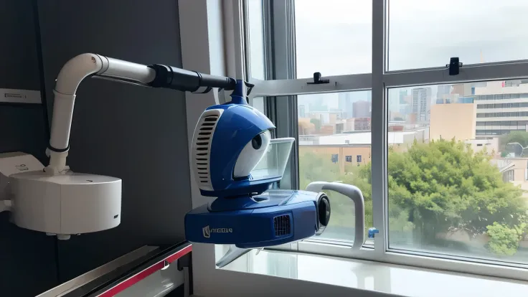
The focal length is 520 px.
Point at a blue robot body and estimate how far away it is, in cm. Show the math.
Position in the image: (247, 183)
Endpoints: (209, 107), (278, 243)
Apparent size = √((278 − 209)² + (243 − 107)²) = 153 px
True size ≈ 47.1 cm
Distance from the camera = focal length × true size ÷ apparent size = 520 × 47.1 ÷ 153 = 160.1 cm
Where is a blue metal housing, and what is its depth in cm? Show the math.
Position in the image: (255, 219)
Endpoints: (185, 227), (316, 213)
Apparent size = √((316 − 185)² + (227 − 213)²) = 132 px
True size ≈ 40.3 cm
Distance from the camera = focal length × true size ÷ apparent size = 520 × 40.3 ÷ 132 = 158.8 cm
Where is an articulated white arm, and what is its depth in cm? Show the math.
Position in the image: (120, 75)
Endpoints: (54, 111), (233, 78)
Apparent size = √((233 − 54)² + (111 − 78)²) = 182 px
True size ≈ 51.1 cm
Distance from the camera = focal length × true size ÷ apparent size = 520 × 51.1 ÷ 182 = 146.0 cm
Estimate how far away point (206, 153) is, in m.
1.59
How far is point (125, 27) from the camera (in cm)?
191.8
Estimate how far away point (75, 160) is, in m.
1.74
